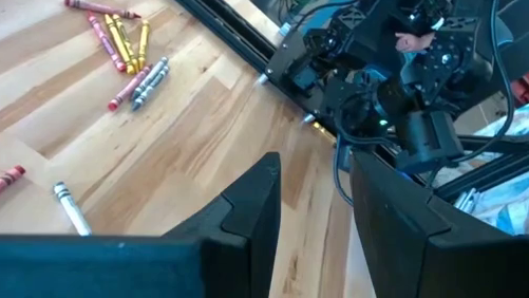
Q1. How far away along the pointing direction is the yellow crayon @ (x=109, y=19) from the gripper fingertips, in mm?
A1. Around 346 millimeters.

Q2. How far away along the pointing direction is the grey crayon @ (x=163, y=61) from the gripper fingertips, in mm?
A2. Around 344 millimeters.

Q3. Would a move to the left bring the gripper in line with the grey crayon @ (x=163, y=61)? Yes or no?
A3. Yes.

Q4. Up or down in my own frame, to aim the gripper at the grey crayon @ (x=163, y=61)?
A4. Down.

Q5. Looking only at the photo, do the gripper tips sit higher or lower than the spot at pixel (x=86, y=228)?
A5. Higher.

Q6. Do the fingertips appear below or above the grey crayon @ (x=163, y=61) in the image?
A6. Below.

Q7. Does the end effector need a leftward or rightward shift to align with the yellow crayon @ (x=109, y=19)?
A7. Left.

